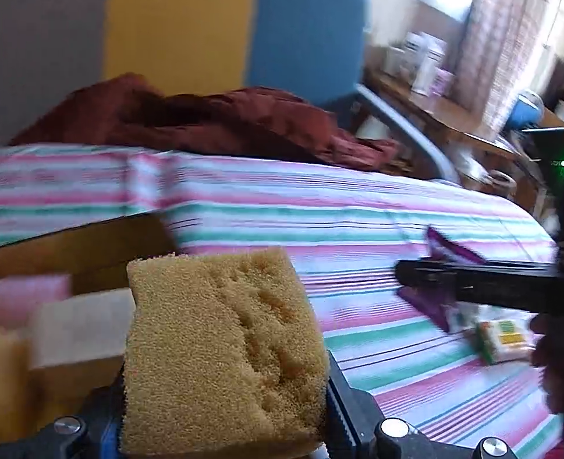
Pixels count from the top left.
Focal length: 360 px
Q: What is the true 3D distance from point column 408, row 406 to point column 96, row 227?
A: 11.9 inches
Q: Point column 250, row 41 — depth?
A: 34.4 inches
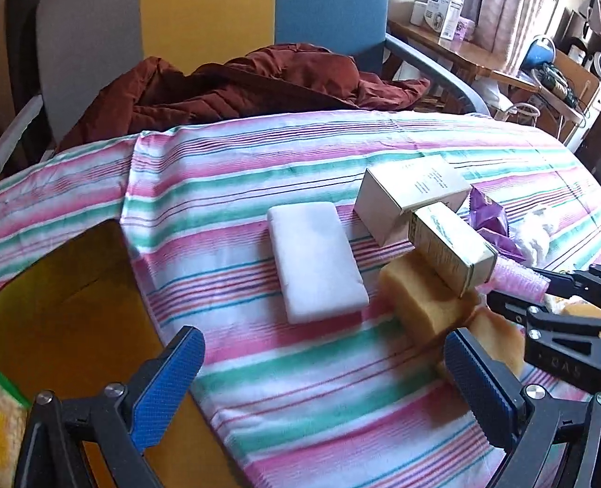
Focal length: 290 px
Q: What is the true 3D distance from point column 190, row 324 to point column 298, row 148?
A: 8.7 inches
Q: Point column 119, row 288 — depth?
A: 7.9 inches
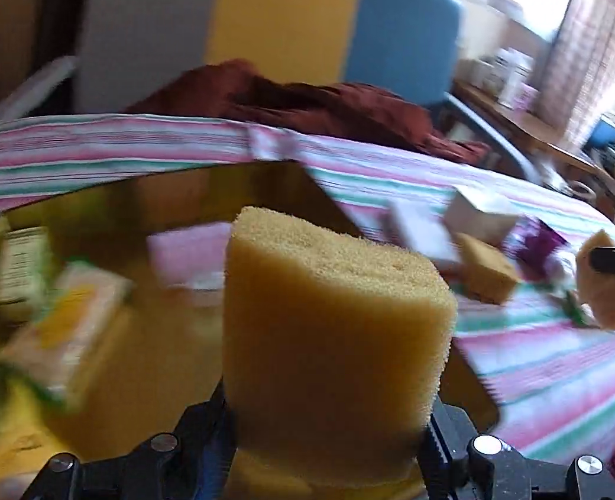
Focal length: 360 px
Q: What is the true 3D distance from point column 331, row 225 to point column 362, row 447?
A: 8.8 inches
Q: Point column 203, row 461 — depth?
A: 2.8 inches
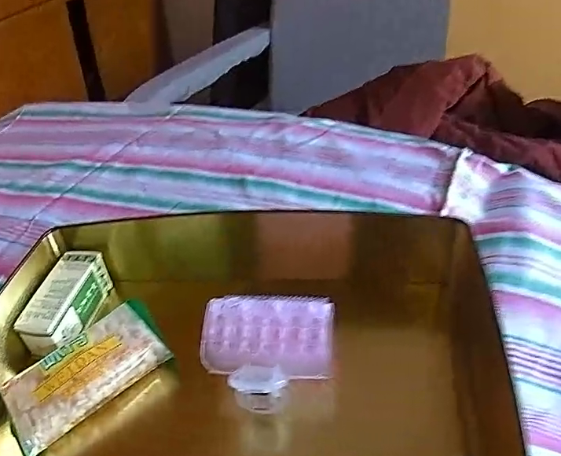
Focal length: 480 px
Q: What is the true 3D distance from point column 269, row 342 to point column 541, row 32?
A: 32.8 inches
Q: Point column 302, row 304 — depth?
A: 9.6 inches
